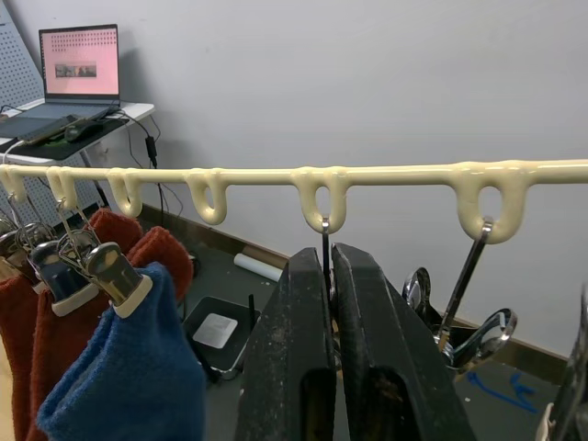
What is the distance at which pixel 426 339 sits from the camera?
0.214 ft

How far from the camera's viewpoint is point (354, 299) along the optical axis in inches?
2.86

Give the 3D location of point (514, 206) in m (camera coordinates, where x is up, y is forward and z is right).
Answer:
(0.004, 0.094, 0.058)

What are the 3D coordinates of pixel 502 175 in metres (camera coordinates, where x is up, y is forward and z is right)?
(0.012, 0.093, 0.054)

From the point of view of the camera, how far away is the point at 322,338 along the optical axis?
6.3cm

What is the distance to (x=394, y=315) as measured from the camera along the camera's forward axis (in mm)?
69

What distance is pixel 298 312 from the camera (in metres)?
0.068

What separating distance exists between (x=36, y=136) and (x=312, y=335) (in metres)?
1.143

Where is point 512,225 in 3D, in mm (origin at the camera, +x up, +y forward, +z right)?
(-2, 98, 60)

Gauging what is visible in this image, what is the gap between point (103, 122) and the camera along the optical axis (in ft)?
3.279

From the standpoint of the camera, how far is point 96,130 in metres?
0.958

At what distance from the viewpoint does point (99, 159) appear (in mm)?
1005

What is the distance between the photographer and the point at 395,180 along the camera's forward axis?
4.12 inches
